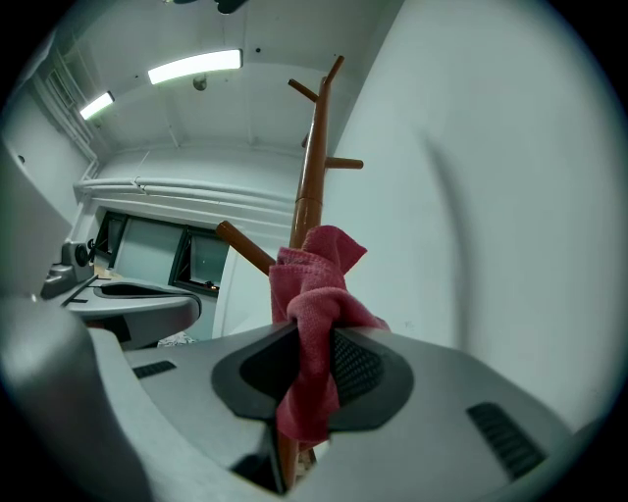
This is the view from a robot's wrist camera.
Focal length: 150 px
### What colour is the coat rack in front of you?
The coat rack is brown.

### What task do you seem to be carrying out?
Handling a cloth at a coat rack

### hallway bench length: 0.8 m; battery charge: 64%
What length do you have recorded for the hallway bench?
0.8 m

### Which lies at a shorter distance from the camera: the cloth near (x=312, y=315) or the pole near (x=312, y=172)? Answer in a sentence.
In the comparison between the cloth near (x=312, y=315) and the pole near (x=312, y=172), the closer to the camera is the cloth.

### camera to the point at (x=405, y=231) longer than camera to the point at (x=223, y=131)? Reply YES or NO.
NO

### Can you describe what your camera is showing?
A gripper holds a reddish-pink cloth in front of a brown wooden coat rack, in a room with pale walls, ceiling lights and windows.

